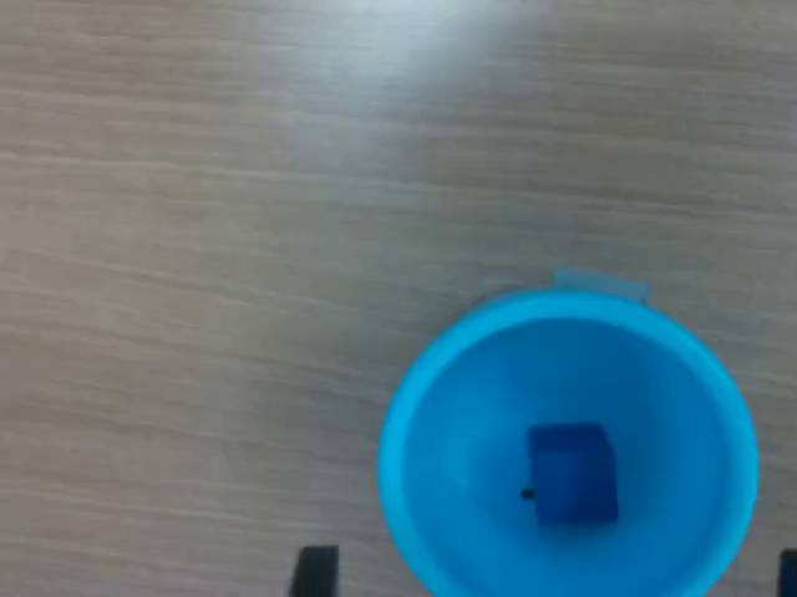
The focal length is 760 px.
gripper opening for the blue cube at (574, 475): 1.0 inches
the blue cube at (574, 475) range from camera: 9.8 inches
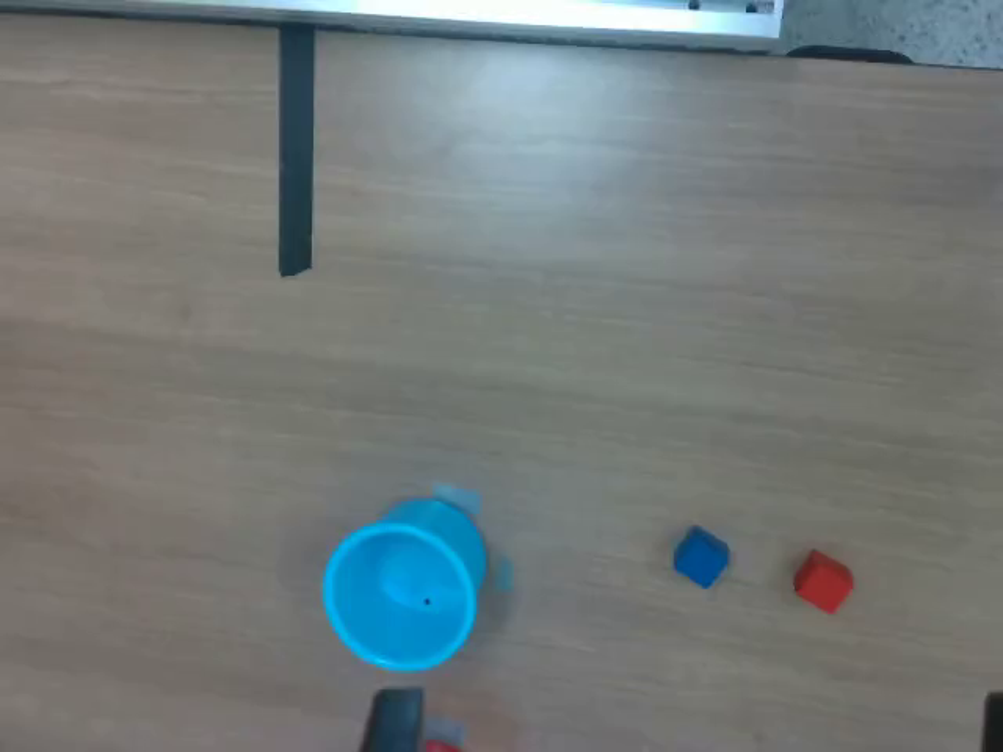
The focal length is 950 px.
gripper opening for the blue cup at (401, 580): 4.3 inches
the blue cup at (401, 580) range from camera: 26.6 inches
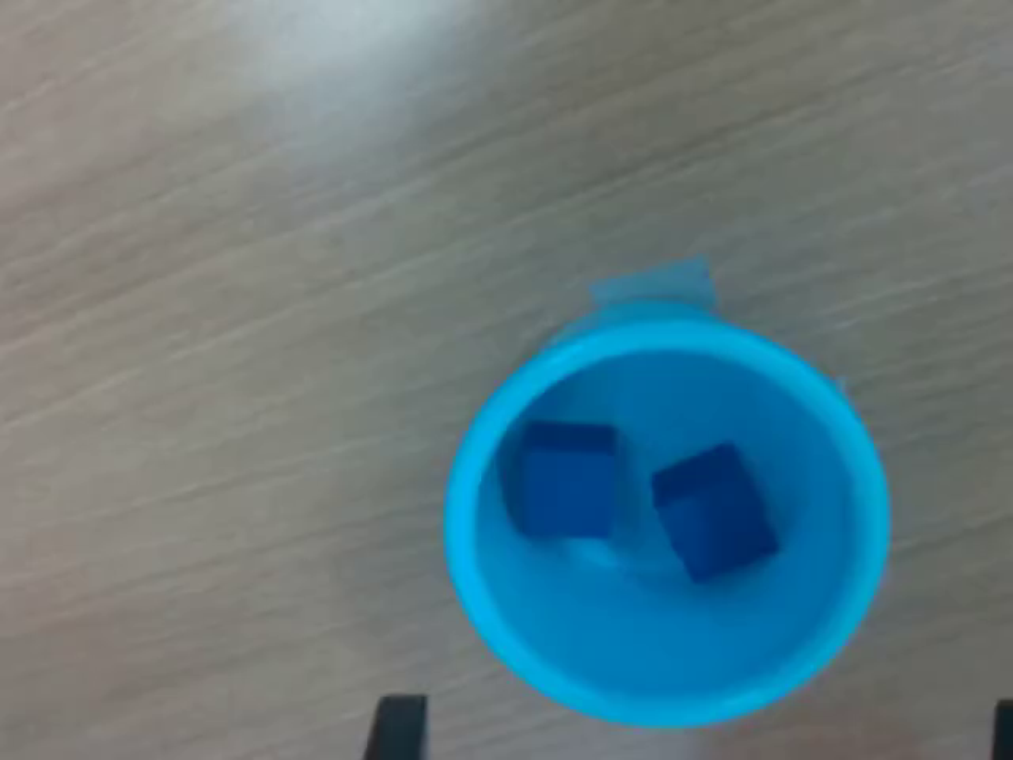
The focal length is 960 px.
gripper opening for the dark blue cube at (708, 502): 1.0 inches
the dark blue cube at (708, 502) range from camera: 10.3 inches
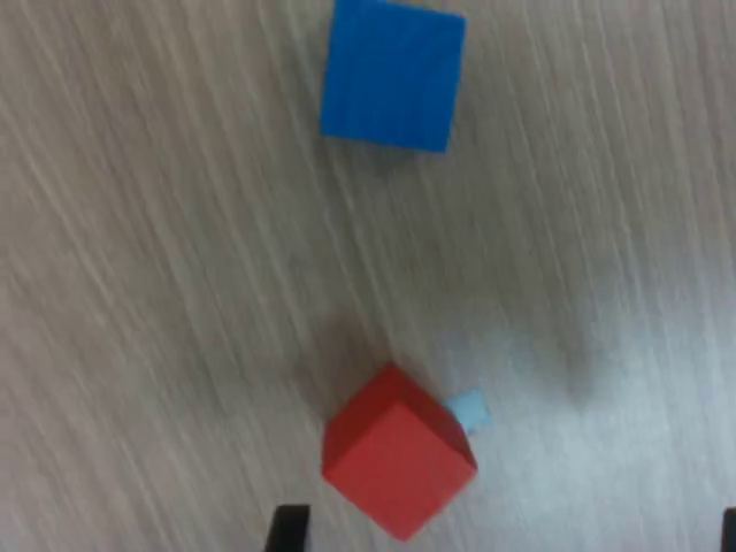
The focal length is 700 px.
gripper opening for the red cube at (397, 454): 1.3 inches
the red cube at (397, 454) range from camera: 6.1 inches
